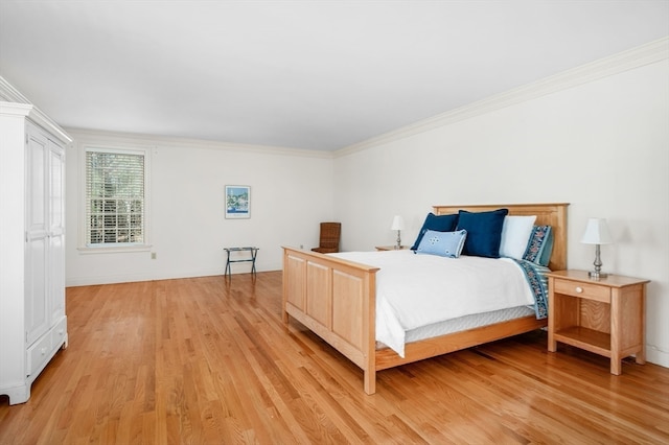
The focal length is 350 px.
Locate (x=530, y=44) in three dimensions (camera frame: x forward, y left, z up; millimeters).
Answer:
(2742, -1536, 1397)

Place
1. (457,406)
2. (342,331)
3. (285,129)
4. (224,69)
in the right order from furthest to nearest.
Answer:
(285,129) > (224,69) > (342,331) > (457,406)

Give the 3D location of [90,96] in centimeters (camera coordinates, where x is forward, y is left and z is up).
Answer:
(397, 277, 143)

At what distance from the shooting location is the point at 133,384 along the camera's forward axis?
239 cm

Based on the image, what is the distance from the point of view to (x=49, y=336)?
263 cm

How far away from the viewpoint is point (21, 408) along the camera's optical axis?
82.3 inches

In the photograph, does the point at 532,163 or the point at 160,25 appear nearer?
the point at 160,25

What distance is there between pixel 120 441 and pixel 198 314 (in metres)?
2.28

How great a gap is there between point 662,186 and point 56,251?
4847 millimetres

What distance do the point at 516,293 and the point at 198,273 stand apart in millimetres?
5286

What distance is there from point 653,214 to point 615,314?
895 millimetres

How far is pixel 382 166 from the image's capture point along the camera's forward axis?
19.5 feet

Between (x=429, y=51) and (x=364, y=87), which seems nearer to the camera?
(x=429, y=51)

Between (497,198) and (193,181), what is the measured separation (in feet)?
16.4

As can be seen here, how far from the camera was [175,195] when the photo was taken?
618cm

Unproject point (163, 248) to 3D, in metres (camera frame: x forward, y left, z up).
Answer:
(6.11, 2.99, -0.45)

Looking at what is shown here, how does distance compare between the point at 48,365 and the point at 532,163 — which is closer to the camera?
the point at 48,365

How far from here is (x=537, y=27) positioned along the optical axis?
8.20 feet

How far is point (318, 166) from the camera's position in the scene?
24.4ft

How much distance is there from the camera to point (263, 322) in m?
3.76

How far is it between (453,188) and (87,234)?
5.68 m

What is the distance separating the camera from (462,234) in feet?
11.3

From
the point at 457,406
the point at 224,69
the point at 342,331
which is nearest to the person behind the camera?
the point at 457,406
